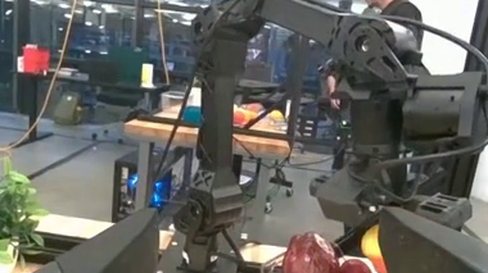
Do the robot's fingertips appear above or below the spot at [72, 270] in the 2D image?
above
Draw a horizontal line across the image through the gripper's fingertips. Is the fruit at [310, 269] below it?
yes
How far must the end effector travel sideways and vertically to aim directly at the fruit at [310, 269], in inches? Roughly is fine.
3 in to the right, then 10 in down
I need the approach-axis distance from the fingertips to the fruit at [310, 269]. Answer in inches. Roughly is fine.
about 14 in
